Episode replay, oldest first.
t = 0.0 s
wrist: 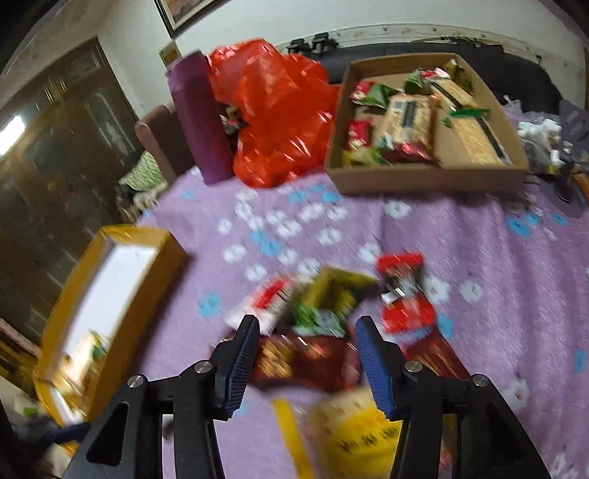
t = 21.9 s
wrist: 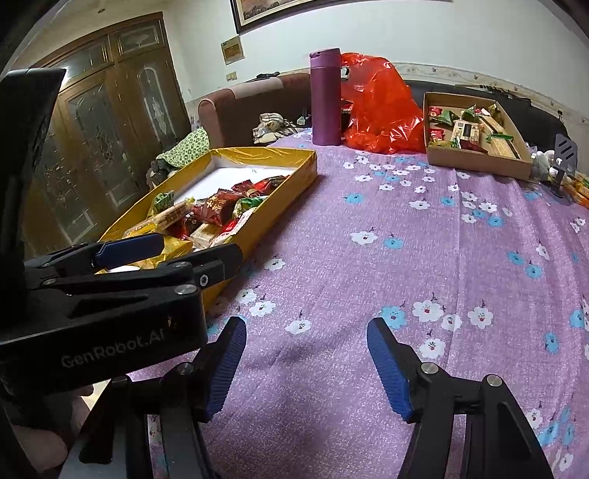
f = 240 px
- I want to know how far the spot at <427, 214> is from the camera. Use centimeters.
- Approx. 26 cm.
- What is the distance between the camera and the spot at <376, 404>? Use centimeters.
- Approx. 12 cm.
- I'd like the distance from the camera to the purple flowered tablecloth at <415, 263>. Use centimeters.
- Approx. 21 cm.
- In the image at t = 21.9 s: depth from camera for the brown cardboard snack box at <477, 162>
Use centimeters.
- Approx. 29 cm.
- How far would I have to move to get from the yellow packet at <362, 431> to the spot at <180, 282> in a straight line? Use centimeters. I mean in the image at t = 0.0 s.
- Approx. 23 cm.
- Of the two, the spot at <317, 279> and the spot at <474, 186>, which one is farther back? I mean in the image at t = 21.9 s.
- The spot at <474, 186>.
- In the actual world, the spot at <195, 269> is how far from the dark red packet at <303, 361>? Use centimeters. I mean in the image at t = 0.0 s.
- Approx. 18 cm.
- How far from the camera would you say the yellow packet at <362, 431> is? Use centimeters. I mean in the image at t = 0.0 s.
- Approx. 9 cm.
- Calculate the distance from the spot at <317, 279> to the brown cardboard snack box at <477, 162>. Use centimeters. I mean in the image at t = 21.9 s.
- Approx. 33 cm.
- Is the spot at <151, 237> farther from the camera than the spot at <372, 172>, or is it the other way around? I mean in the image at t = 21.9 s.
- The spot at <372, 172>.
